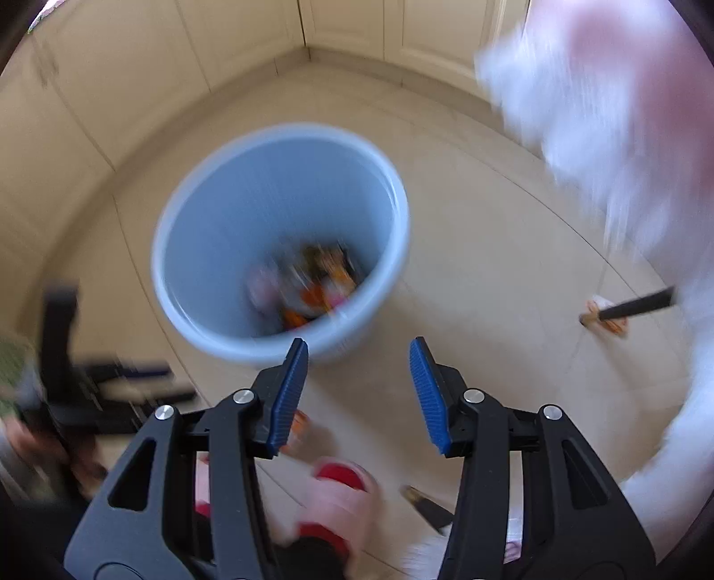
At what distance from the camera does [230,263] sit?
0.354 metres

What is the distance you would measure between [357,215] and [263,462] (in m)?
0.407

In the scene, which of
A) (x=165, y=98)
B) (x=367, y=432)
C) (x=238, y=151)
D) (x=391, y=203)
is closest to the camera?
(x=391, y=203)

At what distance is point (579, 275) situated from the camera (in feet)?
1.489

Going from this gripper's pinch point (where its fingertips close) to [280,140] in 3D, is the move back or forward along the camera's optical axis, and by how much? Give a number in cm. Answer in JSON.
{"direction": "forward", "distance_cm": 15.3}

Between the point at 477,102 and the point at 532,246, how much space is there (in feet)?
1.426

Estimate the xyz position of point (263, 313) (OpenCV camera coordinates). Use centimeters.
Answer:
(-14.5, 5.8, 40.1)

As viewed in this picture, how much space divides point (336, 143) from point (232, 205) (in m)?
0.158

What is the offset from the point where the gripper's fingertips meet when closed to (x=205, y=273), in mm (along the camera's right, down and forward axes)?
(-187, -40, 168)

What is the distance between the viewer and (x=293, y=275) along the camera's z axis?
393mm

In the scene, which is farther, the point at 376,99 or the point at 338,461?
the point at 376,99

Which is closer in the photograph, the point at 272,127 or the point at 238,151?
the point at 238,151

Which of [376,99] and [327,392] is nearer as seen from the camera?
[327,392]

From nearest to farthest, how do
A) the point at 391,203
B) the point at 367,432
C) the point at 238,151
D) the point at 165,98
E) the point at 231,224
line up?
the point at 391,203
the point at 238,151
the point at 231,224
the point at 367,432
the point at 165,98

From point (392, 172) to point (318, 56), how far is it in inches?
39.91

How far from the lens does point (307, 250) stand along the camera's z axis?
426 mm

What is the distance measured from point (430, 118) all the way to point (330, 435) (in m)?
0.787

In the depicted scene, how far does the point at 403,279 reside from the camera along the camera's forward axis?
473mm

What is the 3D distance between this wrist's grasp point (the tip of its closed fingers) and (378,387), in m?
0.302

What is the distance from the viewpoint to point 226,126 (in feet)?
2.337

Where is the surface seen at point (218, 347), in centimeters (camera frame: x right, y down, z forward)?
(-10.7, 5.5, 18.7)

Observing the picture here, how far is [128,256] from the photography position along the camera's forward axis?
21.02 inches

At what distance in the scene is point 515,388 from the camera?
0.378m

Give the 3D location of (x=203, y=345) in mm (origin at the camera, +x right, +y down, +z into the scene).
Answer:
(-121, 55, 186)

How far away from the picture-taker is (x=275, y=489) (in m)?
0.332

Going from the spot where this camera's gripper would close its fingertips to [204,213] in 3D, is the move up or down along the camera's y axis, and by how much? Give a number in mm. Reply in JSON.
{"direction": "up", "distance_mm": 111}

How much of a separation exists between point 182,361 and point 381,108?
0.804 m
